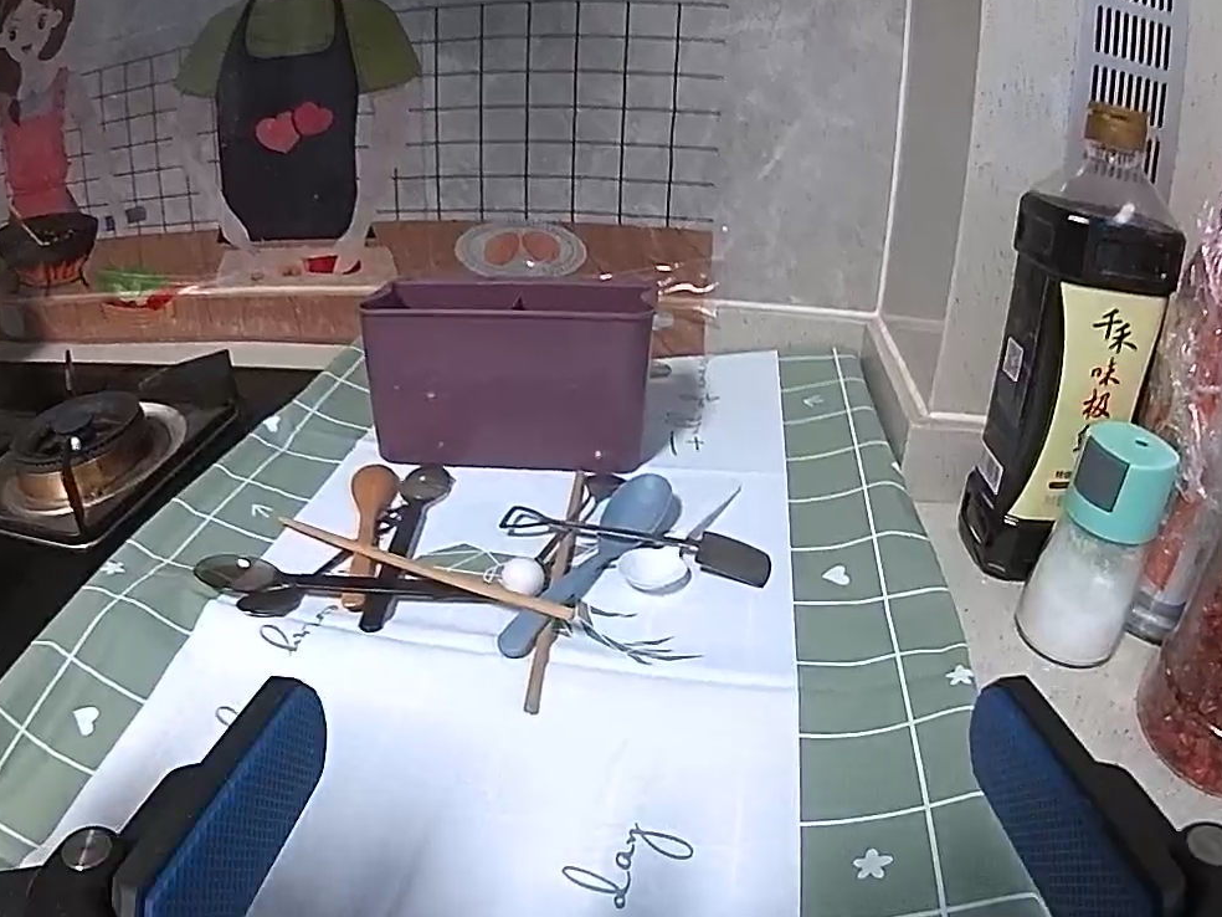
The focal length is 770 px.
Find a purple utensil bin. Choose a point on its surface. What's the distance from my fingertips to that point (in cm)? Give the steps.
Where the fingertips would meet: pixel (656, 670), depth ≈ 12.9 cm
Purple utensil bin: pixel (482, 374), depth ≈ 46.2 cm
Forward = object depth - fingertip depth = 46.2 - 12.9 = 33.3 cm
Right of the fingertips ≈ -10.4 cm
Down from the fingertips ≈ -8.8 cm
Distance = √(forward² + right² + down²) = √(33.3² + (-10.4)² + (-8.8)²) = 36.0 cm
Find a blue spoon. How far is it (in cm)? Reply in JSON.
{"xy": [641, 503], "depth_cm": 43.9}
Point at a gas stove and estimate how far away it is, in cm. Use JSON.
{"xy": [34, 481], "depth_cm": 41.1}
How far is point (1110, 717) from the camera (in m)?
0.308
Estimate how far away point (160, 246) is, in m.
0.667
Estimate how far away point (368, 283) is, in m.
0.669
